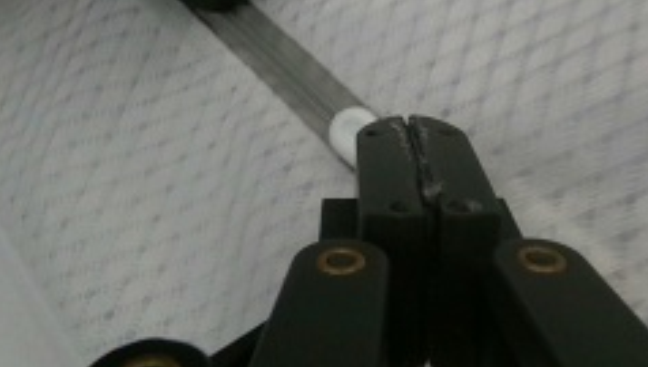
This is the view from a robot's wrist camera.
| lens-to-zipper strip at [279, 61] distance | 5.7 in |
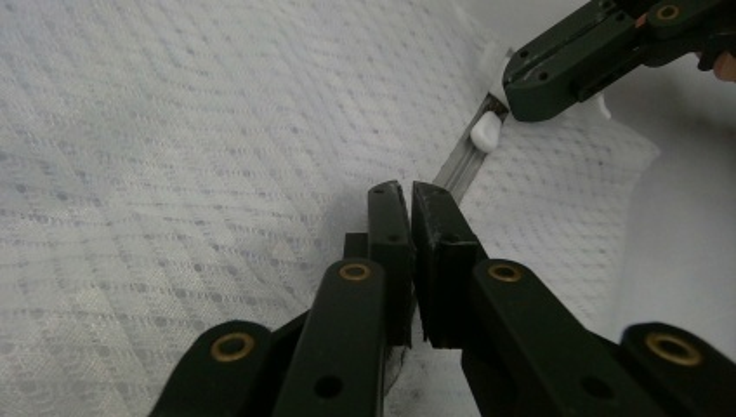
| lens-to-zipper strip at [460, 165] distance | 5.4 in |
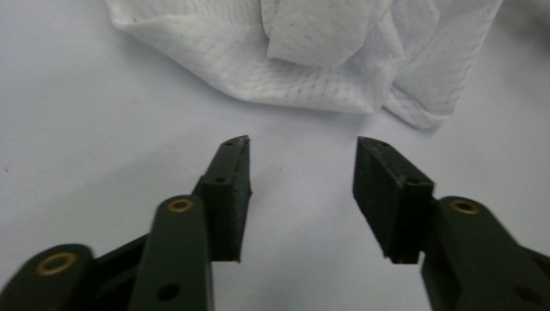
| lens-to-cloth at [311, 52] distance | 5.5 in |
